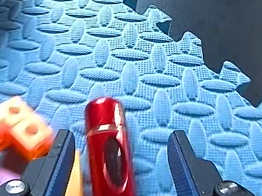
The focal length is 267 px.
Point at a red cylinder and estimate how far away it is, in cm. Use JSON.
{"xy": [109, 162], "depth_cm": 14.1}
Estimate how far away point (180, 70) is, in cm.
21.1
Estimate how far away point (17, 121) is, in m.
0.156
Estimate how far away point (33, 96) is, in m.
0.195
